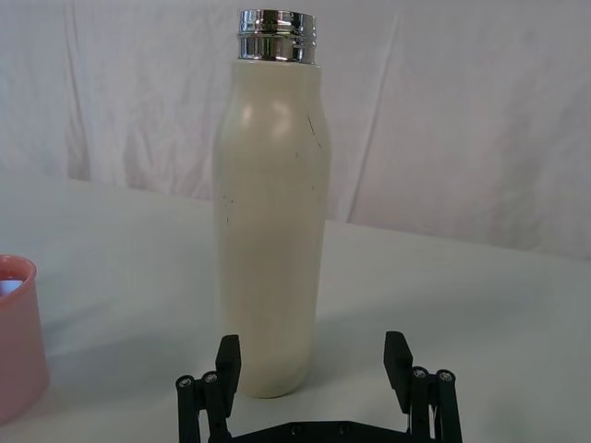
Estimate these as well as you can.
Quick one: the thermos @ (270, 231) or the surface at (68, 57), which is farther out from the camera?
The surface at (68, 57)
